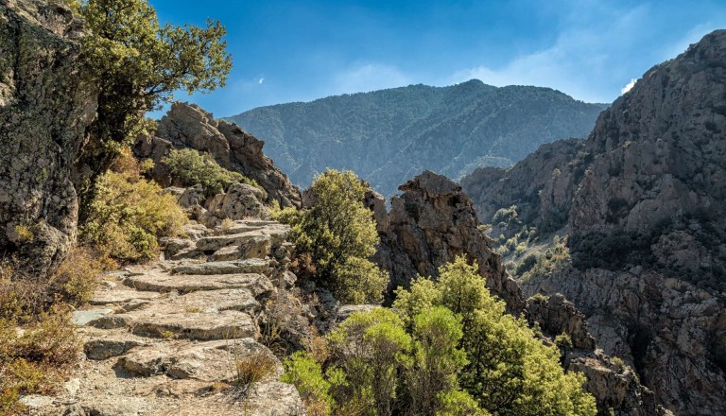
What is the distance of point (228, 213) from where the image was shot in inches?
931

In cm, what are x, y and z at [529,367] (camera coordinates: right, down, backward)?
(754, 720, -1750)

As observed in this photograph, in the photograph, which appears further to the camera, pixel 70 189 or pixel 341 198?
pixel 341 198

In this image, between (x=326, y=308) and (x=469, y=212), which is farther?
(x=469, y=212)

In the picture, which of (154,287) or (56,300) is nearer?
(56,300)

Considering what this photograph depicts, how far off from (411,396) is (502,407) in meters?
8.18

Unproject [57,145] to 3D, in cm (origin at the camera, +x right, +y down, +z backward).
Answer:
(-744, -153, -942)

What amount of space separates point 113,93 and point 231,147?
40.7 metres

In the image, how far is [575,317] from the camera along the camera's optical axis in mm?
50625

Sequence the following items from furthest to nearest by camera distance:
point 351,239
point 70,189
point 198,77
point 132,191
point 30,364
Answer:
point 351,239, point 132,191, point 198,77, point 70,189, point 30,364

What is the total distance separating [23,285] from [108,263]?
4.24 meters

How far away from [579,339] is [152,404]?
53684mm

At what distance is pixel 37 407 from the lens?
17.6 ft

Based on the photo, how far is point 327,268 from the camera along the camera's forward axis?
19984mm

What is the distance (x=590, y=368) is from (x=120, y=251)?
4453cm

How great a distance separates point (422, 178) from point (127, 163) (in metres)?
35.3

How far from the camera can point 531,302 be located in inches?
2153

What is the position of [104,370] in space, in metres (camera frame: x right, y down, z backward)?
(-4.48, 2.81, -6.71)

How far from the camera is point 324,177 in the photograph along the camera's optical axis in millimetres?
23000

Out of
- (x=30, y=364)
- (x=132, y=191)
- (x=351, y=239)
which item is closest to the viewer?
(x=30, y=364)

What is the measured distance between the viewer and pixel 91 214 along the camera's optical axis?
12.2m

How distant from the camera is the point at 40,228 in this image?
8625 mm

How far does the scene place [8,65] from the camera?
8.55 m
